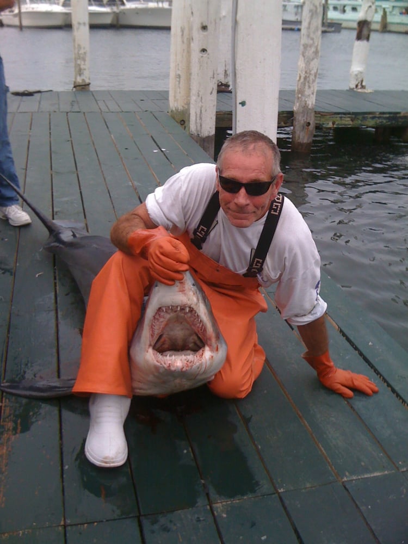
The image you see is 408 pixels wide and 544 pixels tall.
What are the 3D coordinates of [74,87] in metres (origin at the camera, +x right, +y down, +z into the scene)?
(-2.18, -3.11, 8.91)

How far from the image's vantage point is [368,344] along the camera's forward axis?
2.78 meters

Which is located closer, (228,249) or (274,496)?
(274,496)

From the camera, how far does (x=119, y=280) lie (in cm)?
207

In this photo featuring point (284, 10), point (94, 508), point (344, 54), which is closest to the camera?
point (94, 508)

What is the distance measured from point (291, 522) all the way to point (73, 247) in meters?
2.16

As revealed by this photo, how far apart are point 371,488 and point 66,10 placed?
46026mm

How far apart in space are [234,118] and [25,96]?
5.57 meters

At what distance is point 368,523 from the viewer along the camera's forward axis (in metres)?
1.78

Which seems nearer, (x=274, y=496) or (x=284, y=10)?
(x=274, y=496)

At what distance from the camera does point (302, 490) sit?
1883mm

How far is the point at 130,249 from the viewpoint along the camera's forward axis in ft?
6.82

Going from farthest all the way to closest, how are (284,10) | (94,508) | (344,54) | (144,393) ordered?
(284,10), (344,54), (144,393), (94,508)

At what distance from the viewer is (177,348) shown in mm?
1985

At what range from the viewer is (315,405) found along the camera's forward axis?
2.30 m

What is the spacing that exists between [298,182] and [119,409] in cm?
635

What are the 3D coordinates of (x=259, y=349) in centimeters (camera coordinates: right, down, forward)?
(26, 37, 249)

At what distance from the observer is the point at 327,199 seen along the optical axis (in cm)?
717

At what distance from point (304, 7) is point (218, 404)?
714 centimetres

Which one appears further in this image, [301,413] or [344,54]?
[344,54]

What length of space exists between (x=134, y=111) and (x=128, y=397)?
6.35 metres

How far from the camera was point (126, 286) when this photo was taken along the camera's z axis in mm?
2070

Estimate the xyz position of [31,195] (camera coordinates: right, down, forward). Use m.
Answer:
(-1.48, -0.66, 4.53)
